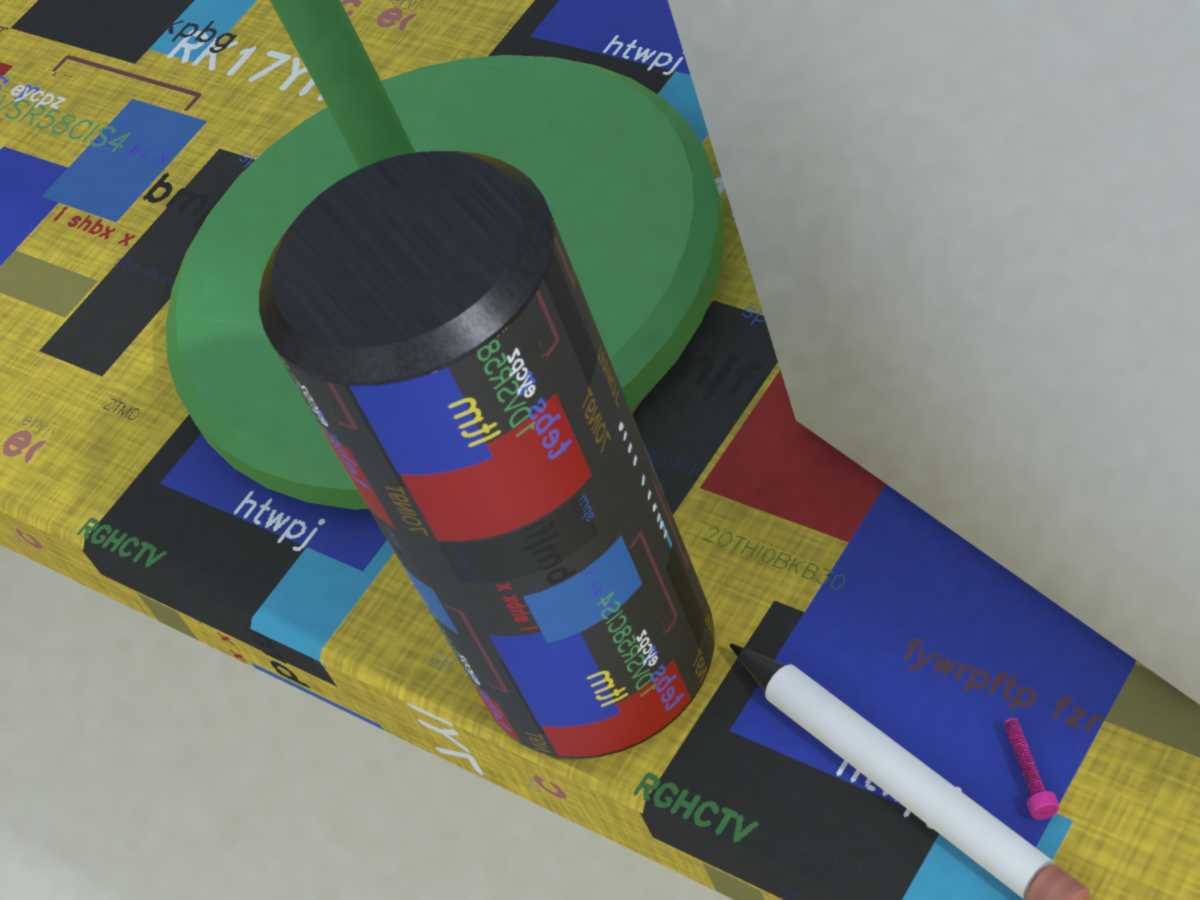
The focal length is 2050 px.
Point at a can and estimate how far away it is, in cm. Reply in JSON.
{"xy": [493, 444], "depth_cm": 35.0}
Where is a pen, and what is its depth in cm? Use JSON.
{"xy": [912, 783], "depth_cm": 40.1}
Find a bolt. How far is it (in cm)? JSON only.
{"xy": [1040, 797], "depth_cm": 39.5}
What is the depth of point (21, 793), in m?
1.435
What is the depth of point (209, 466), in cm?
51.6
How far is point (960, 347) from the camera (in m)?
0.378
